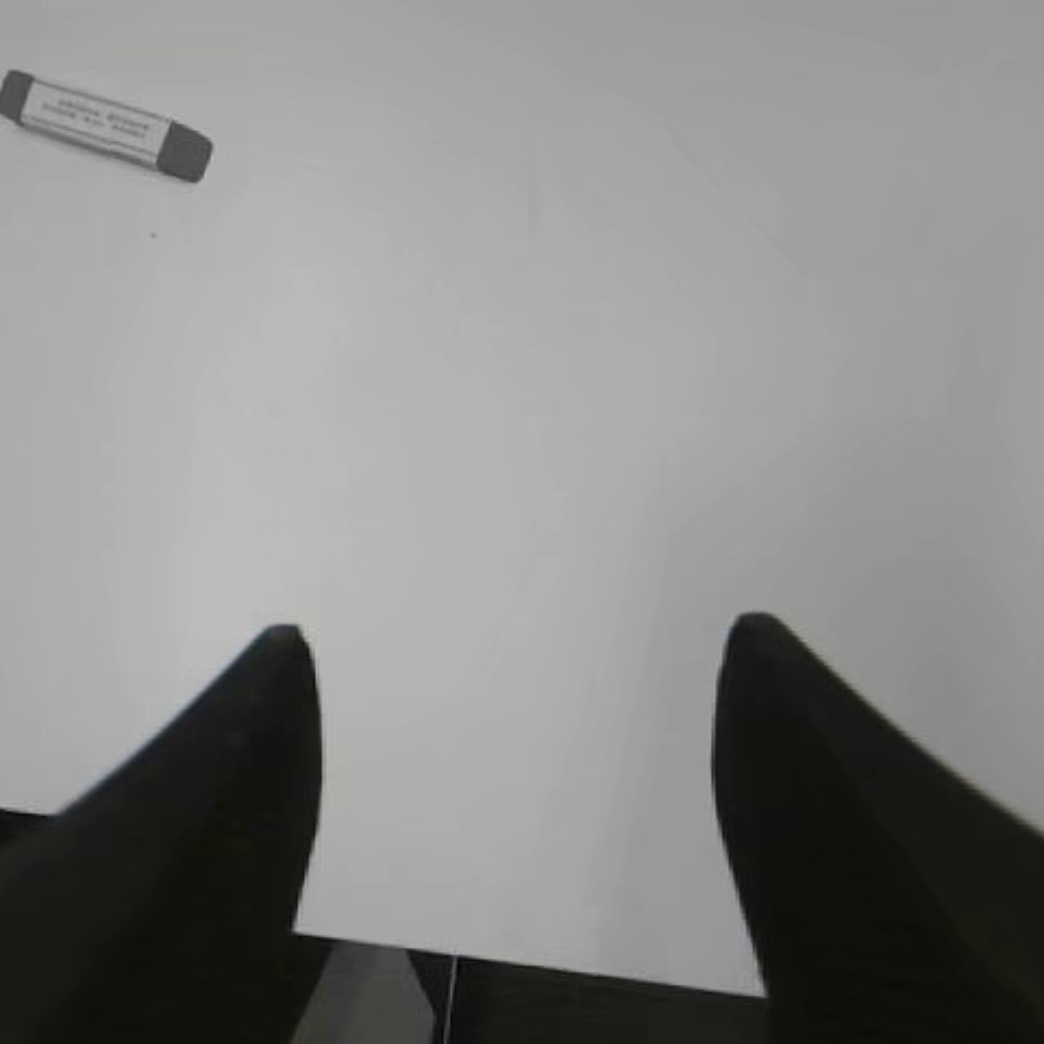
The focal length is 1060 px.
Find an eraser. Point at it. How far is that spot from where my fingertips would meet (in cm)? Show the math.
Where the fingertips would meet: at (522, 706), depth ≈ 12.1 cm
Eraser: at (66, 114), depth ≈ 33.5 cm
Forward = object depth - fingertip depth = 33.5 - 12.1 = 21.4 cm
Right of the fingertips ≈ -14.4 cm
Down from the fingertips ≈ -14.0 cm
Distance = √(forward² + right² + down²) = √(21.4² + (-14.4)² + (-14.0)²) = 29.3 cm
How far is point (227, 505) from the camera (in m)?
0.339
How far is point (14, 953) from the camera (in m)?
0.063
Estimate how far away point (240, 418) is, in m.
0.340
